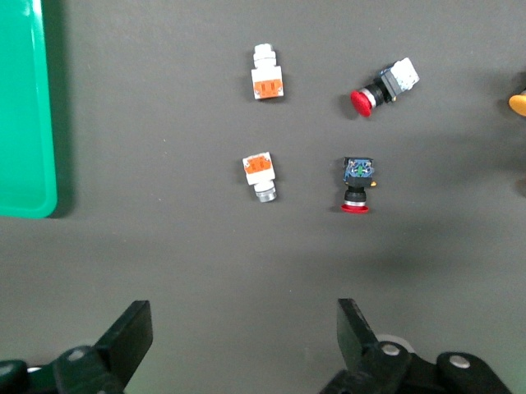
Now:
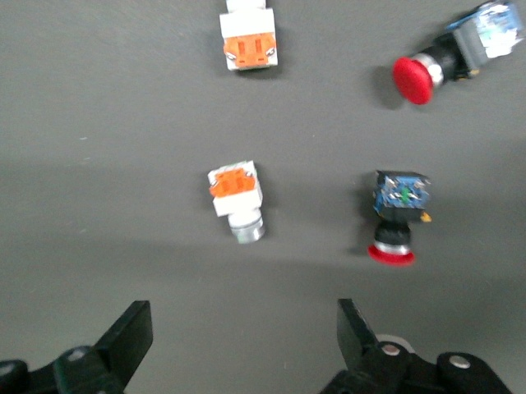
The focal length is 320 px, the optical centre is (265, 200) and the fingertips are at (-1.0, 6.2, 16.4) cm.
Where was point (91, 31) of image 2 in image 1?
[173, 77]
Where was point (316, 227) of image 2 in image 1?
[308, 193]
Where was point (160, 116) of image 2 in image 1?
[212, 126]
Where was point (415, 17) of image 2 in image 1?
[362, 67]
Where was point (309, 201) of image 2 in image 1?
[303, 176]
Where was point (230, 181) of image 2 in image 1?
[256, 164]
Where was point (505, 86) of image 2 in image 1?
[417, 105]
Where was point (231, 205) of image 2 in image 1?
[256, 178]
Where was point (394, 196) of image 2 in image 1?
[353, 171]
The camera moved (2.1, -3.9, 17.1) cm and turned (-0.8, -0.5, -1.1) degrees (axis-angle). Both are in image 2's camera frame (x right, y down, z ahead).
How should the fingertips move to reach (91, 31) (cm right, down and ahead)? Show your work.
In image 1: (173, 77)
Lens distortion: small
Corrected for the turn = (173, 77) rotated by (0.8, 0.5, 1.1) degrees = (178, 70)
Parallax in x = 178 − 91 = 87 px
Pixels from centre = 178 − 265 = -87 px
Depth = (focal length × move right − pixels from centre × move ahead) ÷ parallax = (320 × 2.1 − (-87) × 17.1) ÷ 87 = (672 − (-1487.7)) ÷ 87 = 2159.7 ÷ 87 = 24.8 cm
Right of the camera ≈ -13.7 cm
Down from the camera ≈ -13.3 cm
Offset = (right, down, depth) − fingertips = (-13.7, -13.3, 24.8) − (-1.0, 6.2, 16.4) = (-12.7, -19.5, 8.4) cm
Is that point where the fingertips would close? no
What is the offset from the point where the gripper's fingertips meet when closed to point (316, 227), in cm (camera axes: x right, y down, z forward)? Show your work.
In image 1: (308, 193)
Lens distortion: small
Corrected for the turn = (308, 193) rotated by (0.8, 0.5, 1.1) degrees = (311, 189)
Parallax in y = 189 − 227 = -38 px
Pixels from centre = 189 − 200 = -11 px
Depth = (focal length × move down − pixels from centre × move ahead) ÷ parallax = (320 × (-3.9) − (-11) × 17.1) ÷ (-38) = (-1248 − (-188.1)) ÷ (-38) = -1059.9 ÷ (-38) = 27.9 cm
Right of the camera = (x − centre x) × depth ÷ focal length = (316 − 265) × 27.9 ÷ 320 = 4.4 cm
Down from the camera = (y − centre y) × depth ÷ focal length = (227 − 200) × 27.9 ÷ 320 = 2.4 cm
Offset = (right, down, depth) − fingertips = (4.4, 2.4, 27.9) − (-1.0, 6.2, 16.4) = (5.4, -3.8, 11.5) cm
Is that point where the fingertips would close? no
